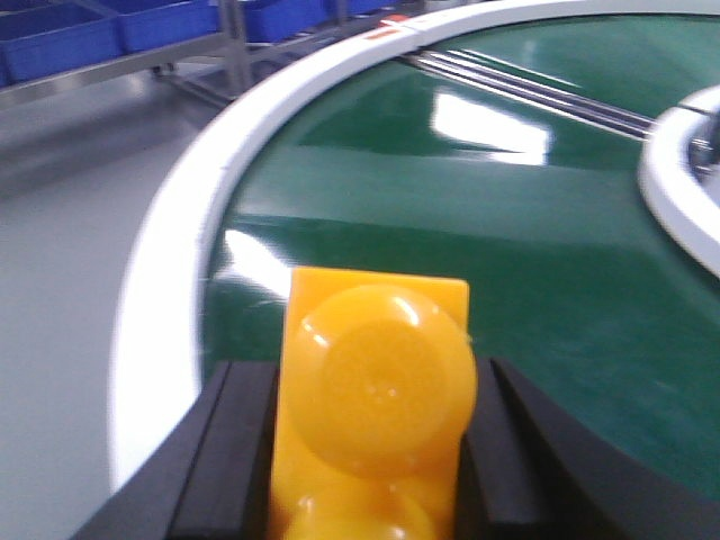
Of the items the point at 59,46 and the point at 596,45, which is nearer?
the point at 596,45

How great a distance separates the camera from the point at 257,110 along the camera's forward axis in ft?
2.590

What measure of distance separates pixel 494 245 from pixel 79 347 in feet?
4.475

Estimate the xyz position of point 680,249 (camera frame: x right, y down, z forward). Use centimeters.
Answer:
(34.3, -0.5, 59.9)

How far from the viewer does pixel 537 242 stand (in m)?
0.610

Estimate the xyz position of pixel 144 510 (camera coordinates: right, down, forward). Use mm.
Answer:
(-28, 33, 73)

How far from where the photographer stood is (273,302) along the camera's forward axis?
1.758 ft

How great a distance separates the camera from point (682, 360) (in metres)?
0.478

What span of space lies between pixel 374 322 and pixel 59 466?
146.1 centimetres

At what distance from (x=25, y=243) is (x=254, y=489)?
2185 mm

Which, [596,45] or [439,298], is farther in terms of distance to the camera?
[596,45]

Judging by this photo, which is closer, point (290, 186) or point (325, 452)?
point (325, 452)

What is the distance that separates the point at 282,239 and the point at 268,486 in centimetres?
53.0

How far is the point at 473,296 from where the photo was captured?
21.30 inches

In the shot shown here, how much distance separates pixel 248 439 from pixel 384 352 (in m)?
0.026

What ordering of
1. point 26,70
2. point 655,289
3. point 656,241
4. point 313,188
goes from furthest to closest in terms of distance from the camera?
1. point 26,70
2. point 313,188
3. point 656,241
4. point 655,289

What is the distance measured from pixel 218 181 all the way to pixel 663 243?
0.498 metres

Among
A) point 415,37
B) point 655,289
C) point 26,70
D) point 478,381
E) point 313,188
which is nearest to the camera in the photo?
point 478,381

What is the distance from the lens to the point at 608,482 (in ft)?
0.244

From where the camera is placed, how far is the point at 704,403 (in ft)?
1.454

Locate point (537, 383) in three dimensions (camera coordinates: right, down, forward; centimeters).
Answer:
(14.6, 10.6, 45.9)

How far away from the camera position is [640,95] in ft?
3.075

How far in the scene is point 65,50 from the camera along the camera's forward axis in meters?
2.111
